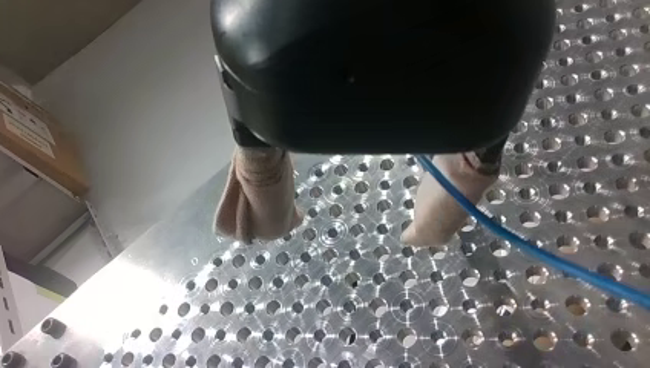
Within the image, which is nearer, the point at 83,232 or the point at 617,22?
the point at 617,22

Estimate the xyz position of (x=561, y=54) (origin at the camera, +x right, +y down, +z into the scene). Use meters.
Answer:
(0.131, -0.082, 0.265)

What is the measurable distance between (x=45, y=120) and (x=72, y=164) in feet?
0.855

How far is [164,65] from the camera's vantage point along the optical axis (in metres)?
1.766

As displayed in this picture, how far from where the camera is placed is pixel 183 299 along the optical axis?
268 millimetres

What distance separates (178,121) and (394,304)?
4.765 feet

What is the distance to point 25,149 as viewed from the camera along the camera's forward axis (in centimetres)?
126.8

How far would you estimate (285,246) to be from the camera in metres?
0.262

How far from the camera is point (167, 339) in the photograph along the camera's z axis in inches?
10.12

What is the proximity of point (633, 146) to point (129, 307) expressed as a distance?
11.20 inches

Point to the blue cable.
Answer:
(552,258)

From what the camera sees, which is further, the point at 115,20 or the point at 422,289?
the point at 115,20

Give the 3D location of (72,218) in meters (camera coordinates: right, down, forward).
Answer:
(-0.791, 0.062, 1.437)

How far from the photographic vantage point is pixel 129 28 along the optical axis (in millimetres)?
2055

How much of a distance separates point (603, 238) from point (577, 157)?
4.5 cm

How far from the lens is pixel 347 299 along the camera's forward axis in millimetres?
231

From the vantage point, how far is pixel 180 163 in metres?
1.424

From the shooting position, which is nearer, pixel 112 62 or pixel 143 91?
pixel 143 91
